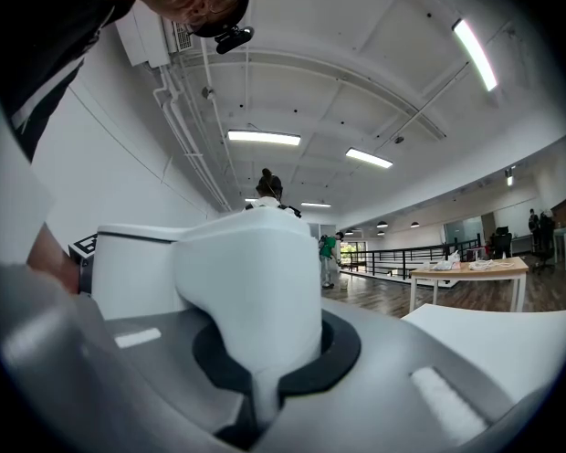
Q1. Distance of the point at (347, 226) from the lens? Tell me briefly.
A1. Along the camera's viewing axis, the point at (347, 226) is 5.73 meters out.

Q2. Distance of the point at (356, 235) from the lens? Tell me briefly.
A2. Along the camera's viewing axis, the point at (356, 235) is 5.88 meters out.

Q3. Distance of the point at (232, 103) from the lens? Tell me briefly.
A3. Along the camera's viewing axis, the point at (232, 103) is 1.97 meters out.

Q4. Distance of the point at (291, 111) from the lens? Tell me briefly.
A4. Along the camera's viewing axis, the point at (291, 111) is 2.21 meters out.

Q5. Distance of the point at (381, 196) from the lens? Tell me briefly.
A5. Along the camera's viewing axis, the point at (381, 196) is 4.00 meters out.

